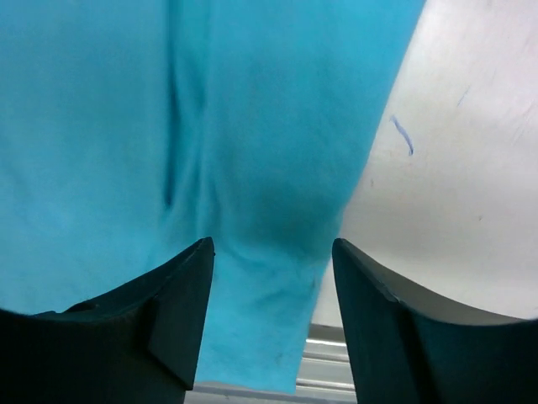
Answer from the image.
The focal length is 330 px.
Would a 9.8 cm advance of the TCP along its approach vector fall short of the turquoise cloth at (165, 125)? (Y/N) N
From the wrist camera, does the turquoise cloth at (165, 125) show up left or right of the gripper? left
